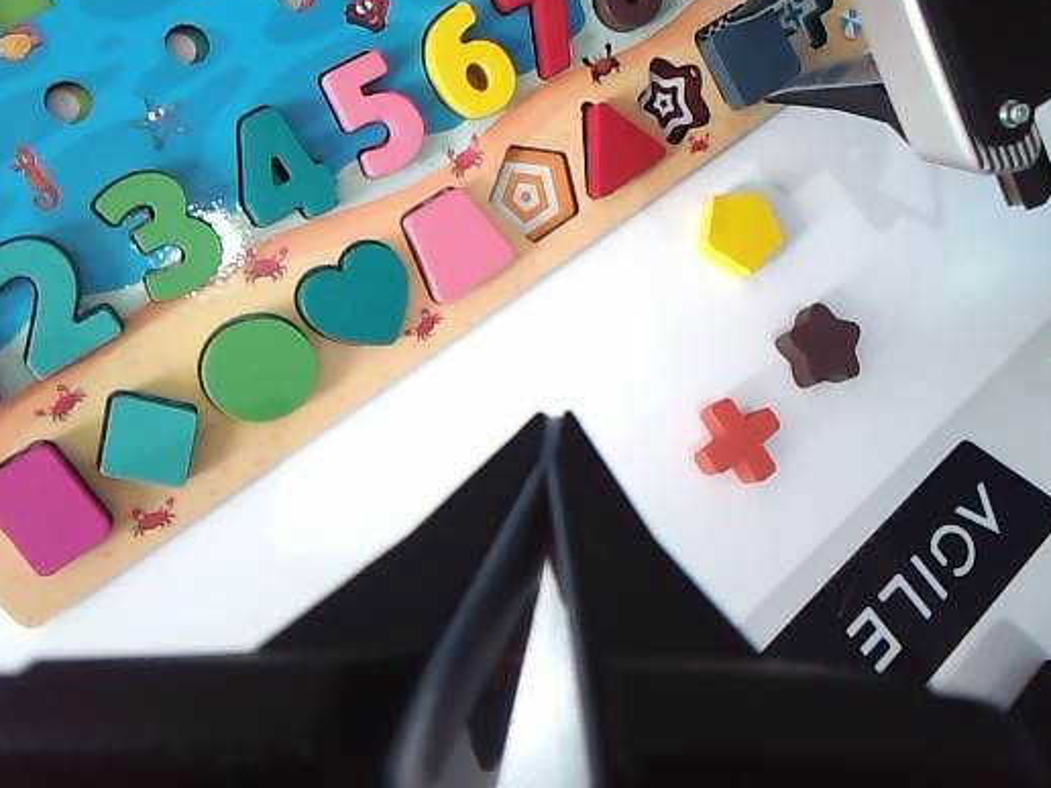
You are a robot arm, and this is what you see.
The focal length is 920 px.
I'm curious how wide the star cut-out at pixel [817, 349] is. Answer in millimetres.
roughly 33 mm
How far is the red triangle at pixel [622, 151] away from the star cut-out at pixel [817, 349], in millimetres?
Around 112 mm, point to point.
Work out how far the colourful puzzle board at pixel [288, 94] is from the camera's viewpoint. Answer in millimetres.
Its depth is about 306 mm.
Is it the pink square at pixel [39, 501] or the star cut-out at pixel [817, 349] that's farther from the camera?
It's the star cut-out.
